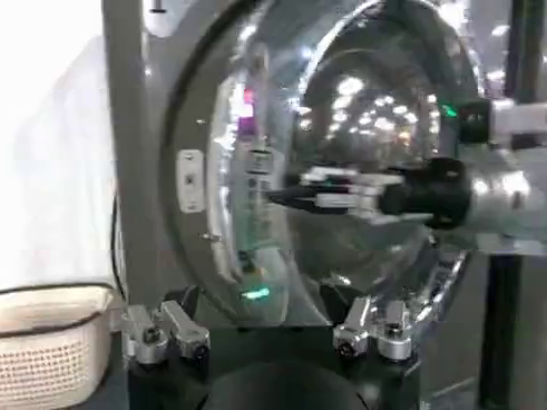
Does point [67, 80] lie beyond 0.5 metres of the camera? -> Yes.
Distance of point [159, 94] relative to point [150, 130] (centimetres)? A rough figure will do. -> 5 centimetres.
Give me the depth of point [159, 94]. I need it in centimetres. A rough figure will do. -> 45 centimetres.
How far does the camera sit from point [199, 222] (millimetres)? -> 498 millimetres.
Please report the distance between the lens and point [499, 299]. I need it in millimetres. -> 813 millimetres.
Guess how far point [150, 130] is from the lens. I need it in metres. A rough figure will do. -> 0.45 metres.
